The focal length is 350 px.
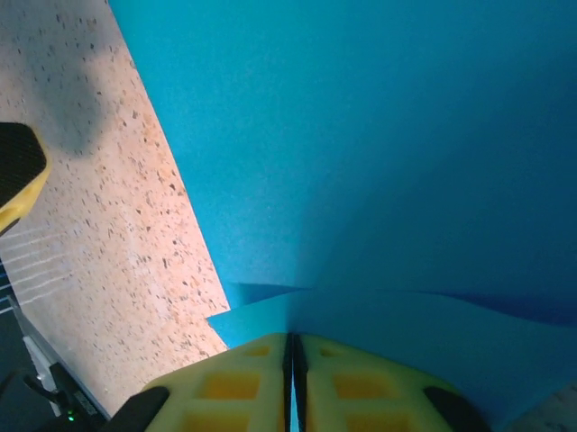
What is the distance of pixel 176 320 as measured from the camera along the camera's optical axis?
14.3cm

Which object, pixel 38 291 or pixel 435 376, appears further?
pixel 38 291

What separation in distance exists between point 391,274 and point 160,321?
120 mm

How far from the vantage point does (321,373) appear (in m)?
0.068

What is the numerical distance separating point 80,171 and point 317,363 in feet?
0.478

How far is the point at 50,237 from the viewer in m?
0.240

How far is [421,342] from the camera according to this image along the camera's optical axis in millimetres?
66

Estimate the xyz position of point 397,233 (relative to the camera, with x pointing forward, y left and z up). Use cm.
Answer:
(6.4, -1.9, -0.3)

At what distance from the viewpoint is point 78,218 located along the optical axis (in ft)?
0.609

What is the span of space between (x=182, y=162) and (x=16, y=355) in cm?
63.7

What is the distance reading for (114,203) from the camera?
0.482 ft

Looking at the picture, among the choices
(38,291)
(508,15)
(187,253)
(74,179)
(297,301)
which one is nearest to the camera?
(508,15)

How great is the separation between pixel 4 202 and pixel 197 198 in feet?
0.210

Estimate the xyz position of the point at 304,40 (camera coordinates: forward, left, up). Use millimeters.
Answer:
(62, -3, 32)

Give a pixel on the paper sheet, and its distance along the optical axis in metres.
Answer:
(361, 135), 0.062 metres

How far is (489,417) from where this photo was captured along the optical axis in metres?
0.061

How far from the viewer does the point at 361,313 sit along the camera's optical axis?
75 millimetres

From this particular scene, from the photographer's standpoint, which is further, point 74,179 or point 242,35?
point 74,179
